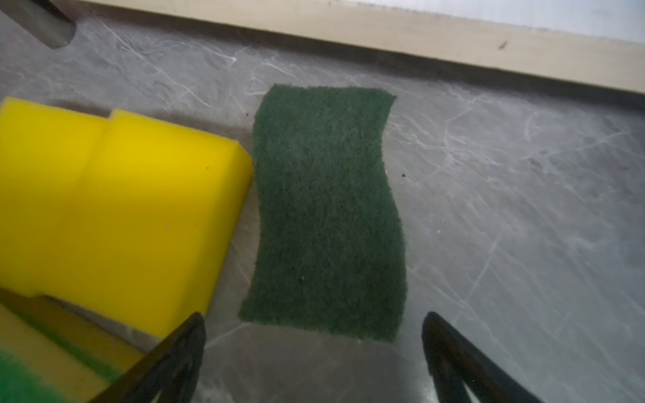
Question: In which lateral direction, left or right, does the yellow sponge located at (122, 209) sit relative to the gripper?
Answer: left

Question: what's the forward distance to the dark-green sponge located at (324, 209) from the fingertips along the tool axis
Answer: around 3.2 cm

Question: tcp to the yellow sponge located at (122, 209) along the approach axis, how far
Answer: around 3.0 cm

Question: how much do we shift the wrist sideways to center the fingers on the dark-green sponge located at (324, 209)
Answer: 0.6 cm right

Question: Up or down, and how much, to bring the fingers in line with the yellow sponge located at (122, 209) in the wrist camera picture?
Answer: 3.7 cm up

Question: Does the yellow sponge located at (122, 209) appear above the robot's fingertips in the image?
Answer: yes

